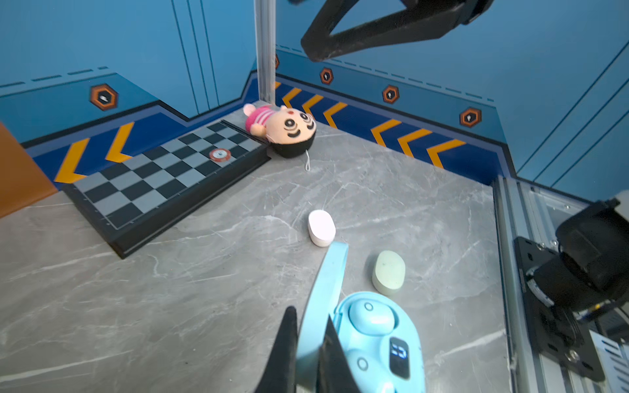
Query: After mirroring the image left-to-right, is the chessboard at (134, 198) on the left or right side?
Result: right
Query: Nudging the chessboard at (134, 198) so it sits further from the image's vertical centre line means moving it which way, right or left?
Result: left
